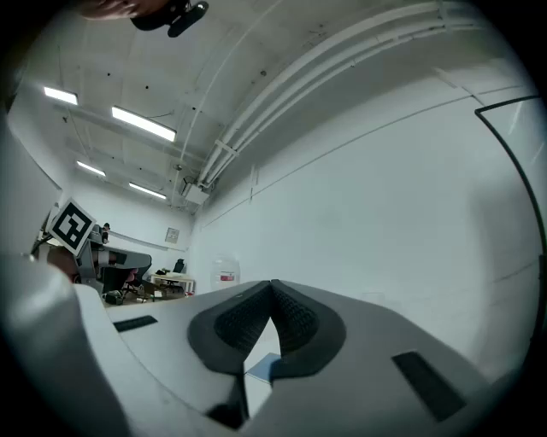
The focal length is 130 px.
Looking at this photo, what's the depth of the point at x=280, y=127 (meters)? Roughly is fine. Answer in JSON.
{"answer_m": 1.9}
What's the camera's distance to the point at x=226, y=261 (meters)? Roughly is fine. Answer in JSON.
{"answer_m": 1.4}
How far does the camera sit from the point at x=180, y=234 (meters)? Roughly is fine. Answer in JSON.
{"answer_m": 4.9}
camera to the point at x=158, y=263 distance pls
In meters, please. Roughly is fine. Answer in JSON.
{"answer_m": 3.9}
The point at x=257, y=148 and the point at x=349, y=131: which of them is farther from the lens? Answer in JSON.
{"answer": "point at x=257, y=148"}
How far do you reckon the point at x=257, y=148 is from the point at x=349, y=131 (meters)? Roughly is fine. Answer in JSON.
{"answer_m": 1.8}
